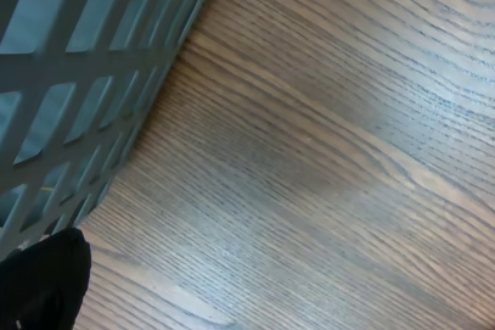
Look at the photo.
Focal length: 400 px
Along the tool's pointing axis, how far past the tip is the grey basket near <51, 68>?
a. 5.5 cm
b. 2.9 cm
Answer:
b.
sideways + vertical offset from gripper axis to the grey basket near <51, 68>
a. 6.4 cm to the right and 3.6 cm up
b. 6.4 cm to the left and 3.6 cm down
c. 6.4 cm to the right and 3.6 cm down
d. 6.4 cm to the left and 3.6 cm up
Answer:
d.
